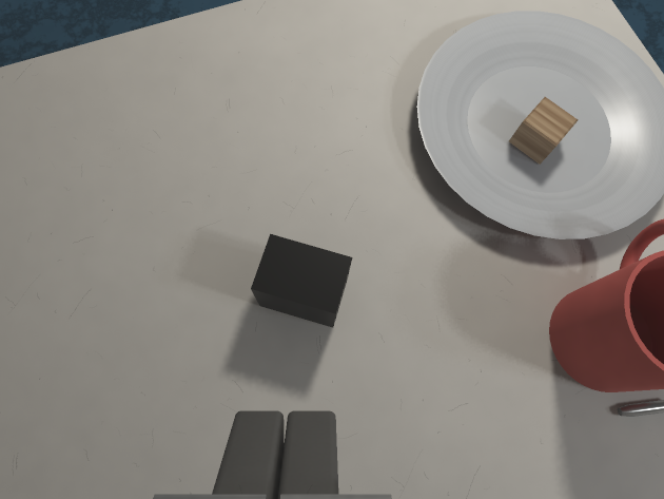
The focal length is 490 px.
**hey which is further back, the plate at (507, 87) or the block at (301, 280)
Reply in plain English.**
I think the plate.

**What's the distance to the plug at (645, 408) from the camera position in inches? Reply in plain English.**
The camera is 13.4 inches from the plug at (645, 408).

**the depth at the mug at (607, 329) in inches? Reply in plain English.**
Depth: 11.5 inches.

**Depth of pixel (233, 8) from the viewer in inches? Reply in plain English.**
17.7 inches or so.

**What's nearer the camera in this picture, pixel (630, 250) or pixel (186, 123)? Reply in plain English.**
Pixel (630, 250) is nearer.

